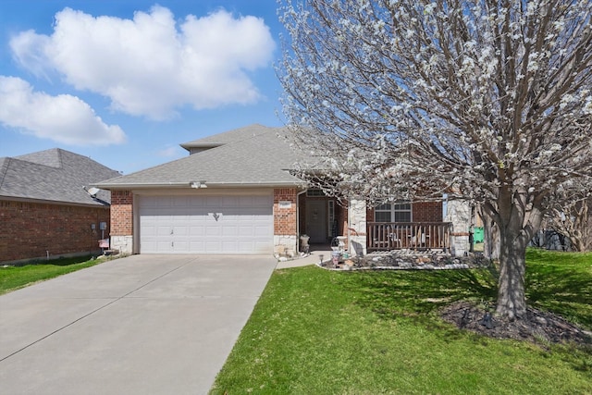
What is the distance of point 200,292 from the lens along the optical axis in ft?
23.6

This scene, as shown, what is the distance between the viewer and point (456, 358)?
4.14m

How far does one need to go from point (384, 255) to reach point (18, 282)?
9869 mm

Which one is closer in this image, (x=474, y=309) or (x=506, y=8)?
(x=506, y=8)

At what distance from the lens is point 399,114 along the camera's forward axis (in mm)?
4676

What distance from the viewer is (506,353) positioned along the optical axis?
14.0 feet

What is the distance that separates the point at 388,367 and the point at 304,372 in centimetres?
97

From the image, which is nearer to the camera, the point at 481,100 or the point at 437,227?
the point at 481,100

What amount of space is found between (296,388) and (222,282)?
4859 mm

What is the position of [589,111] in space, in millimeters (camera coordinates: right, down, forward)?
(2842, -833, 3303)

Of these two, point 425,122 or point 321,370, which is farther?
point 425,122

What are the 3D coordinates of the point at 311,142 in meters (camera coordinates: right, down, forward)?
(0.29, -1.02, 6.38)

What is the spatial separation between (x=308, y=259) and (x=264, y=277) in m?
2.70

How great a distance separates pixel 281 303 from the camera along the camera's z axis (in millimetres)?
6332

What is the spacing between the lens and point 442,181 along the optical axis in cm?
492

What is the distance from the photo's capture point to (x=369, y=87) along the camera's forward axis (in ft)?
16.9

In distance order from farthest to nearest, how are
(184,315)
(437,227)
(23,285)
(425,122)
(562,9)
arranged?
(437,227) → (23,285) → (184,315) → (425,122) → (562,9)

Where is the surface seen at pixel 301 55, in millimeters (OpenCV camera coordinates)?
(87, -2433, 5828)

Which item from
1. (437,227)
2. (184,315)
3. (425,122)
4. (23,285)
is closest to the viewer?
(425,122)

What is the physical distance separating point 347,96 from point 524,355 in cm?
423

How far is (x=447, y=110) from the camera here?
4.52 metres

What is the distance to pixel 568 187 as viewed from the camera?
4629 mm

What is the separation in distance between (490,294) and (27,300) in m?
9.23
